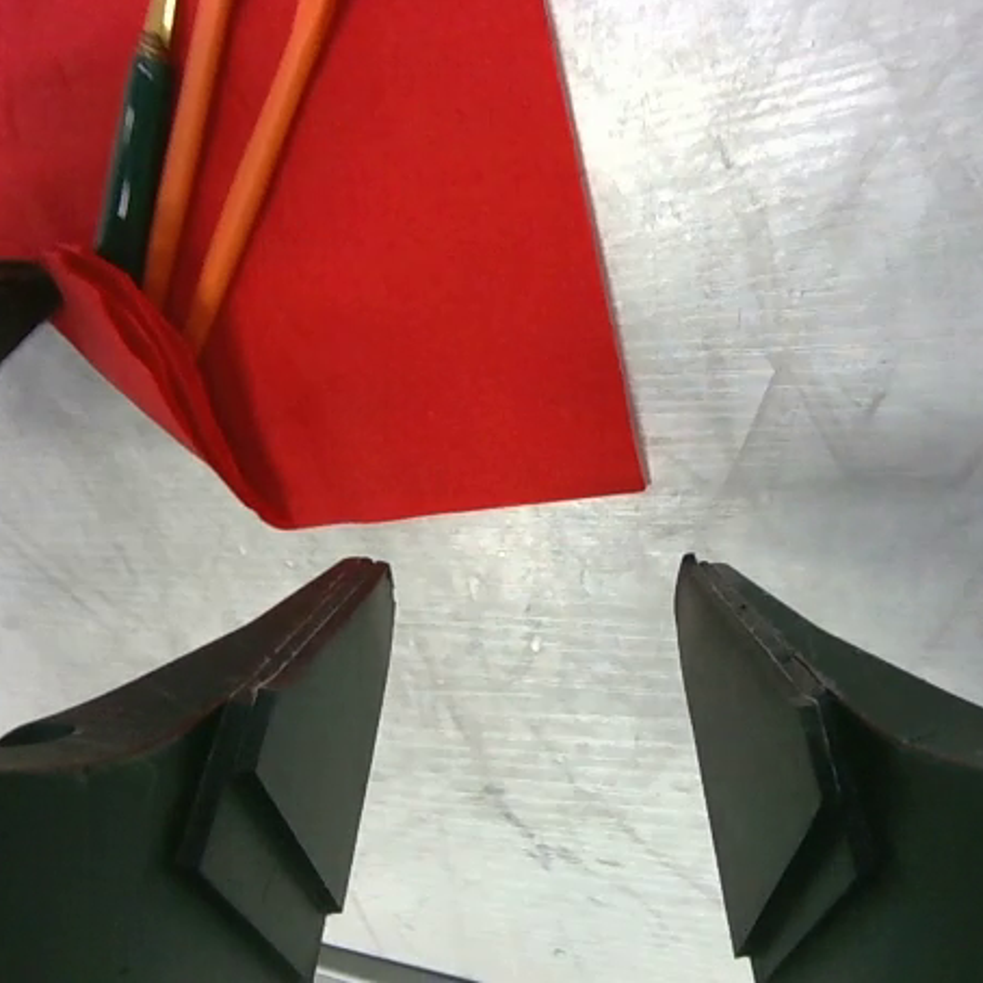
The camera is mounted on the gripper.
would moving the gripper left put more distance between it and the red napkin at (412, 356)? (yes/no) no
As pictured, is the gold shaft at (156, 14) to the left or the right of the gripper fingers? left
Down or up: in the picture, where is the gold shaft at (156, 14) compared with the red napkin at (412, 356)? up
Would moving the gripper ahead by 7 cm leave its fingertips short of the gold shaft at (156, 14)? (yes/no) yes
